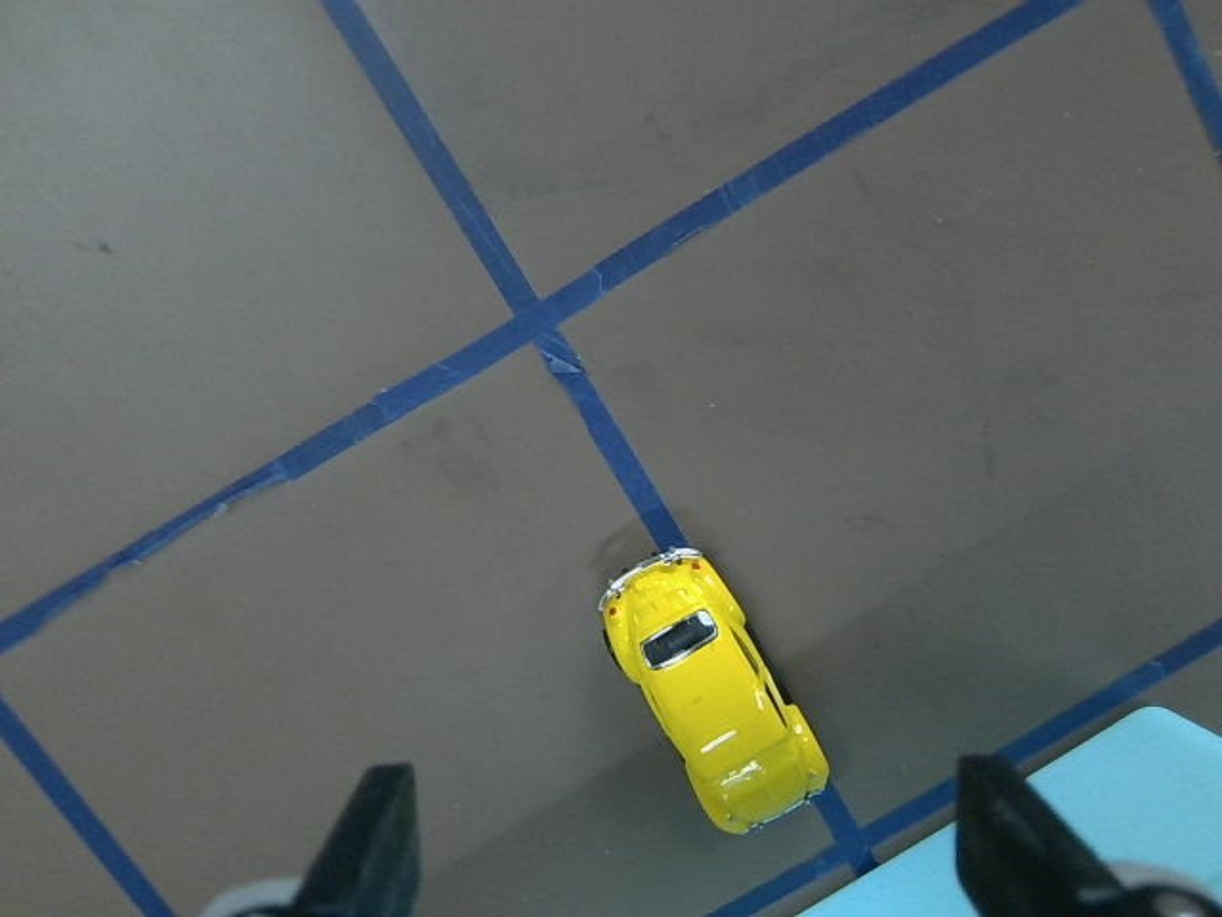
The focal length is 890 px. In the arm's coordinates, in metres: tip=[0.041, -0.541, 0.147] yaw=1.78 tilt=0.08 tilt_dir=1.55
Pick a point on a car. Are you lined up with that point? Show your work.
Car: at (676, 635)
Spot straight below the gripper: (611, 559)
Error right in the picture ≈ 0.019 m
Error up in the picture ≈ -0.020 m
Picture right, in the arm's axes = (cos(yaw), sin(yaw)) = (cos(1.78), sin(1.78)) = (-0.208, 0.978)
Picture up, in the arm's axes = (-sin(yaw), cos(yaw)) = (-0.978, -0.208)
Move = error right * picture right + error up * picture up = 0.019 * (-0.208, 0.978) + (-0.020) * (-0.978, -0.208) = (0.016, 0.023) m
Goal = tip + move = (0.041, -0.541) + (0.016, 0.023) = (0.057, -0.518) m
Distance to move = sqrt(0.016^2 + 0.023^2) = 0.028 m
Lined up (within 0.02 m)? 0.028 >= 0.02, so no
